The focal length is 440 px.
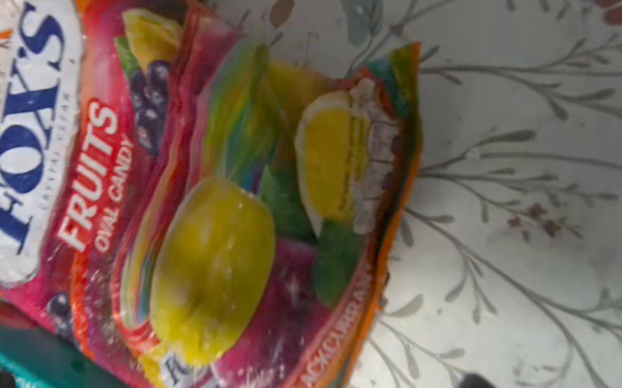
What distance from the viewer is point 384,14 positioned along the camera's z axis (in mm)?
137

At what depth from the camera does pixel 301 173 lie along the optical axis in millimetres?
100

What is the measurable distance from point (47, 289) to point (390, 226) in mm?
108

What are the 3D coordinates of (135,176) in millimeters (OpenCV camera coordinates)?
(-49, -5, 116)

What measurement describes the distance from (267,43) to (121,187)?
65 mm

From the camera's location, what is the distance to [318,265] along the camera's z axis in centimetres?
10.8

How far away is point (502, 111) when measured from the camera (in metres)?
0.136

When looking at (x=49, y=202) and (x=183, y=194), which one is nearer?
(x=183, y=194)

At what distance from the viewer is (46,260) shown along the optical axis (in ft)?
0.437

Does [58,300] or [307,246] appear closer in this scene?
[307,246]

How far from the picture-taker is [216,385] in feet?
0.399

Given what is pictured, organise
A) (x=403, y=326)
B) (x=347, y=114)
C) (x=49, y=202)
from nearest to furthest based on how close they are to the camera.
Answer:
(x=347, y=114) < (x=49, y=202) < (x=403, y=326)

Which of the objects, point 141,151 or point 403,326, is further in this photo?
point 403,326

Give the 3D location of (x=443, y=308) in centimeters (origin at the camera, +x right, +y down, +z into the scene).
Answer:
(3.9, 3.2, 14.8)

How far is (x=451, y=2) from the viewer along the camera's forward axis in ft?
0.437

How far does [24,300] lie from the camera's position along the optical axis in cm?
13.8

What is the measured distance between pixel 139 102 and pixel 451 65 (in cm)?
9.0

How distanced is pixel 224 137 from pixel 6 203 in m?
0.090

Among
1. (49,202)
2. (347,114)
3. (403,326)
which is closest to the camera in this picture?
(347,114)

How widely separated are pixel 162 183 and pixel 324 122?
0.149ft

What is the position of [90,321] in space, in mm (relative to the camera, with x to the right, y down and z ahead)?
(-68, 37, 131)

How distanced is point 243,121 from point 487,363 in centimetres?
10.4

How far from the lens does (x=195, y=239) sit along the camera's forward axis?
11.1cm
